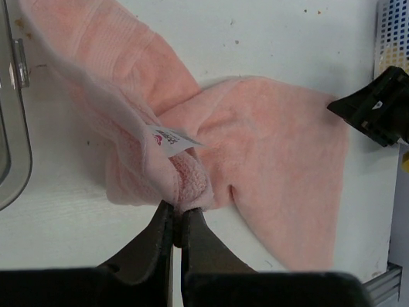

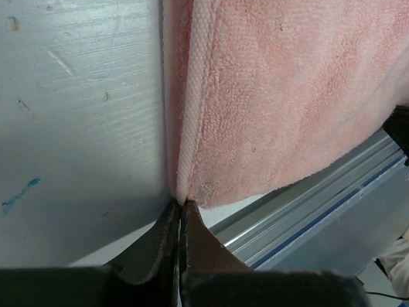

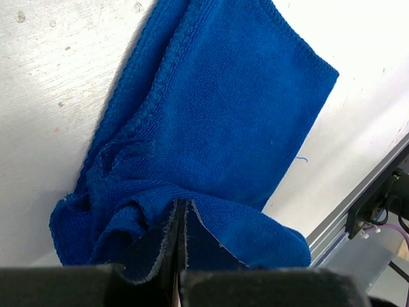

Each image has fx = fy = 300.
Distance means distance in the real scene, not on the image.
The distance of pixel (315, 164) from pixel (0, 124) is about 25.6 cm.
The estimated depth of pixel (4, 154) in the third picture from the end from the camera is 22.5 cm.
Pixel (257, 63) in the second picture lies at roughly 11.1 cm from the camera.
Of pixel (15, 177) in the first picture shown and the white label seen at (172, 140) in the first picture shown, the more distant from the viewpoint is pixel (15, 177) in the first picture shown.
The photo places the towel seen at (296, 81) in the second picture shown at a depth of 13.1 cm.
